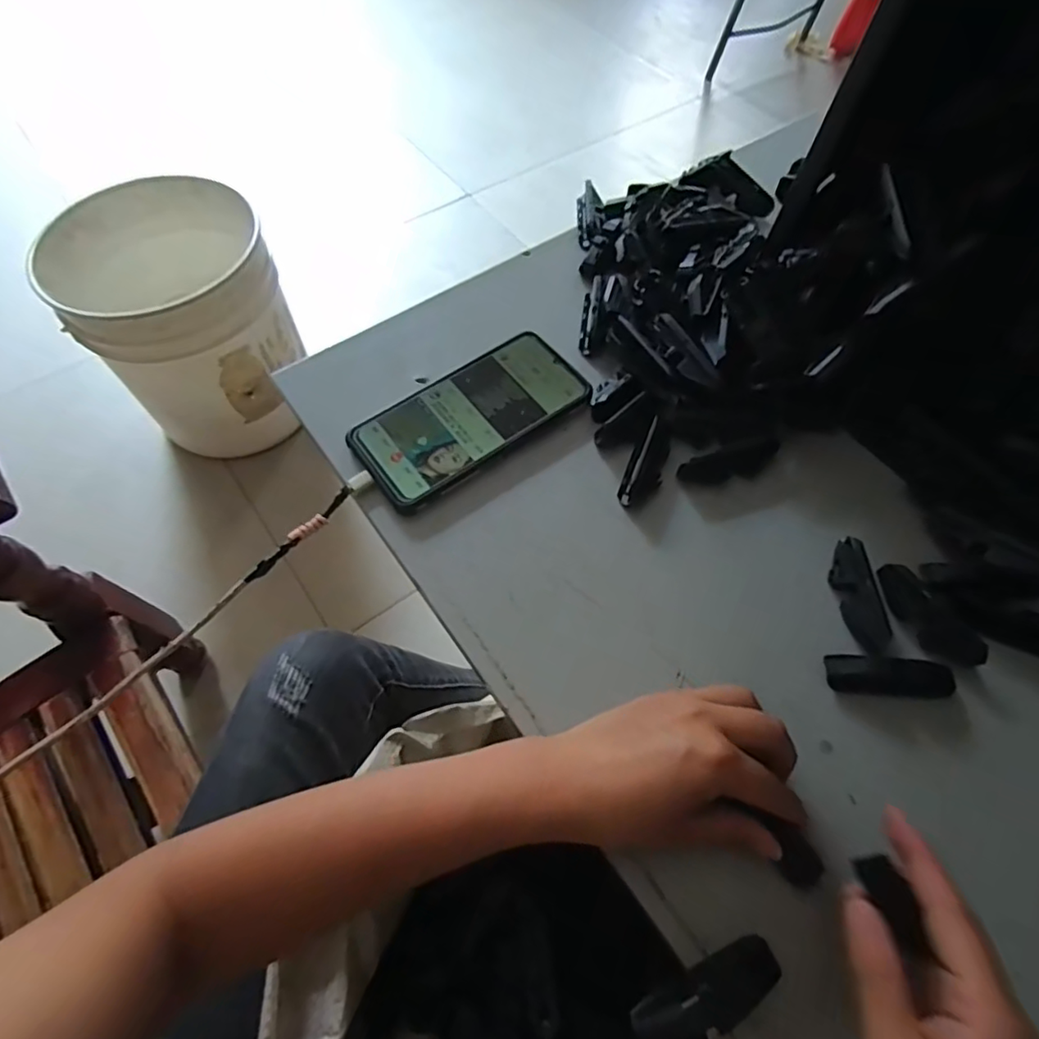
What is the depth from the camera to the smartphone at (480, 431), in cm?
42.7
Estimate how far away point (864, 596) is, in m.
0.356
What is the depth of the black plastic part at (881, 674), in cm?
34.3
